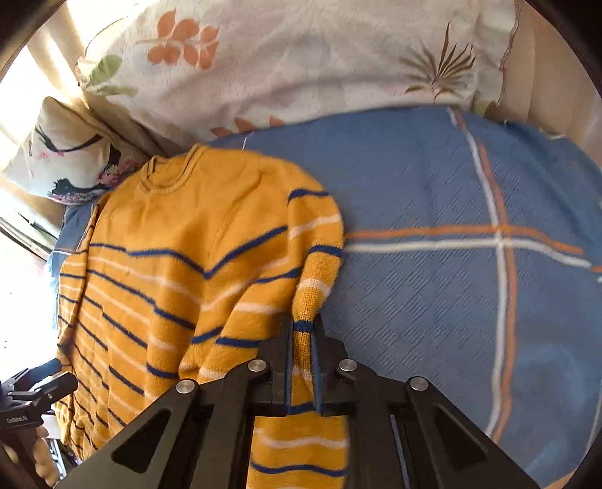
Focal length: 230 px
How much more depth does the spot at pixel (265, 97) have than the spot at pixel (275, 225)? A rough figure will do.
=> 0.04 m.
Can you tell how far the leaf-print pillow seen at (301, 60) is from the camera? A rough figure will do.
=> 0.14 m.
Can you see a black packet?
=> No.
